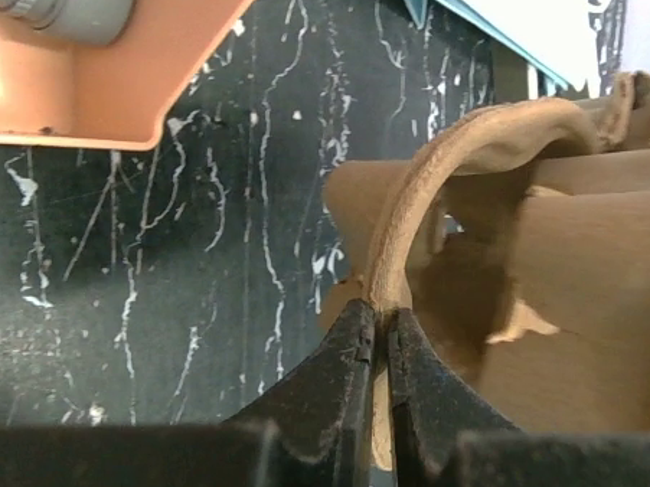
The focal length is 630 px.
Input: How far is the surface at (499, 386) to the brown pulp two-cup carrier seen at (597, 280)? Use m. Roughly is fine.
Output: 0.04
Input: Give me the depth of the brown pulp two-cup carrier seen at (597, 280). Use m. Roughly is fine.
Output: 0.13
Input: I wonder if the surface at (214, 386) is further away from the camera than the surface at (378, 287).
Output: yep
Input: Does the surface at (499, 386) fall at a range of less than 0.08m from the camera?
Output: nope
Input: Tell which is farther away: the surface at (229, 107) or the surface at (558, 339).
Output: surface at (229, 107)
Input: Going by depth from the camera, is the surface at (203, 115) the nearer one relative to the surface at (570, 330)?
Output: nope
